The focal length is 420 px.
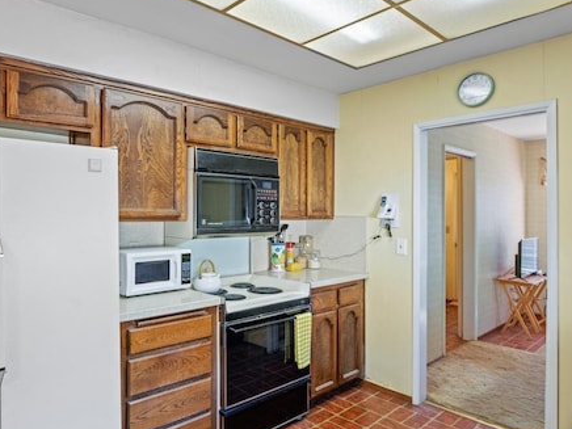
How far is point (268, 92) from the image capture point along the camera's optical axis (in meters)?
3.06

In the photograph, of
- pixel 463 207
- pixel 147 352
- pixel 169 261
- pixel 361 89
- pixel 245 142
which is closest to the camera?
pixel 147 352

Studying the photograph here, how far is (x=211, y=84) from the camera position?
2.66m

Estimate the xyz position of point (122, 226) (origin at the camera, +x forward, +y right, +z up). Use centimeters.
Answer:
(258, -106, -8)

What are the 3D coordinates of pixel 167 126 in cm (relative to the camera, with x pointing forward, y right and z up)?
(247, -73, 54)

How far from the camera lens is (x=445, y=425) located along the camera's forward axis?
115 inches

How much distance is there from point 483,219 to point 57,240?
15.3 ft

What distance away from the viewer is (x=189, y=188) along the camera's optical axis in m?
2.55

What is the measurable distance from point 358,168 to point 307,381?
5.71ft

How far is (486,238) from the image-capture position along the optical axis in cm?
513

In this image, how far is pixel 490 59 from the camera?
290 cm

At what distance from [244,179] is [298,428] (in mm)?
1686

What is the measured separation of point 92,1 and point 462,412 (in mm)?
3472

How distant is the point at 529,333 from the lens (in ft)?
17.0

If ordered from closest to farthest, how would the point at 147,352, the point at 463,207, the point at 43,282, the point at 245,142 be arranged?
the point at 43,282
the point at 147,352
the point at 245,142
the point at 463,207

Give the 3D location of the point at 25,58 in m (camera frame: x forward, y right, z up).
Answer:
(1.86, -1.25, 0.75)

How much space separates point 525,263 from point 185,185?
446 centimetres

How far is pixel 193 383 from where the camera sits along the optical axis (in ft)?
7.35

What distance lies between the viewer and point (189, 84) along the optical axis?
99.8 inches

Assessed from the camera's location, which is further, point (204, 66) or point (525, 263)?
point (525, 263)

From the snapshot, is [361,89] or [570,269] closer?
[570,269]

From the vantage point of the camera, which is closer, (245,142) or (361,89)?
(245,142)

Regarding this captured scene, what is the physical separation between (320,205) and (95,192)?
7.00 ft
